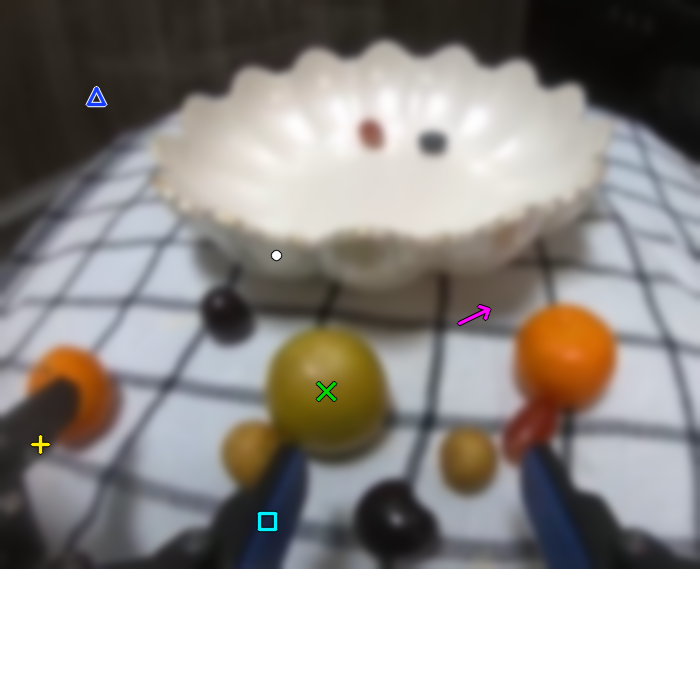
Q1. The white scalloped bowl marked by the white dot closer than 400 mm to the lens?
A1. Yes.

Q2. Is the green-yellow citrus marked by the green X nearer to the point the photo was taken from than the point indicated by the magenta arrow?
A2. Yes.

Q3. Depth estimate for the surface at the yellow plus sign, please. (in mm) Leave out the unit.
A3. 118

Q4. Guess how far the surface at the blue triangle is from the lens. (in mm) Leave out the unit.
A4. 497

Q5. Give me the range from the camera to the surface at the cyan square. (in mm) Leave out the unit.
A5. 84

